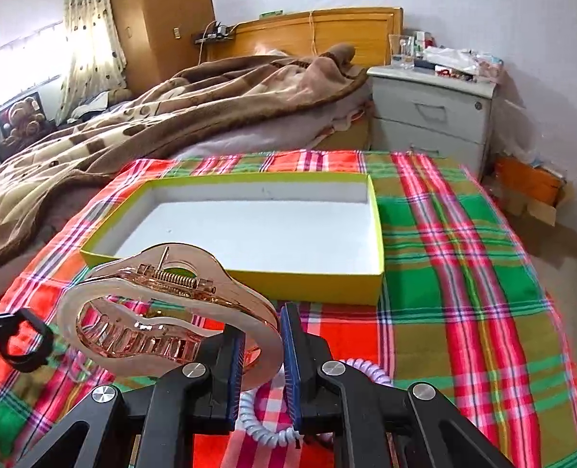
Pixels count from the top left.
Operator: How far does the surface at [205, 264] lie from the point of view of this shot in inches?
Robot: 4.3 inches
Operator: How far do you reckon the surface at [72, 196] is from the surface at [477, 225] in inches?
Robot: 26.1 inches
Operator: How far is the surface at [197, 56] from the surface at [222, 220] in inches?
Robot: 79.1 inches
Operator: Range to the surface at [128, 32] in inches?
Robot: 65.0 inches
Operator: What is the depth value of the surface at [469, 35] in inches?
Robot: 32.8 inches
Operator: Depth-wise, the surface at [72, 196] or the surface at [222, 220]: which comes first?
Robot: the surface at [222, 220]
